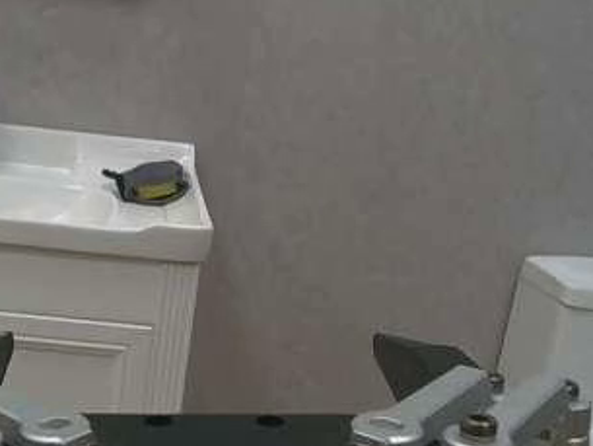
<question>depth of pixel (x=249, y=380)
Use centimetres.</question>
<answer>Its depth is about 139.6cm.</answer>
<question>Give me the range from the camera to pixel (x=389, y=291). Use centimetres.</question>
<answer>139.8cm, roughly.</answer>
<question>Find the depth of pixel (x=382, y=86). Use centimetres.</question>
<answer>Around 130.4cm.</answer>
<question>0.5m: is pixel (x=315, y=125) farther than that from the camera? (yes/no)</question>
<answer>yes</answer>
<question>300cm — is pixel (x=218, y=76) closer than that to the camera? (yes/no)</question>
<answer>yes</answer>
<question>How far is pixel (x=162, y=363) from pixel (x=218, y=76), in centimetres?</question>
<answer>My estimate is 52.1cm.</answer>
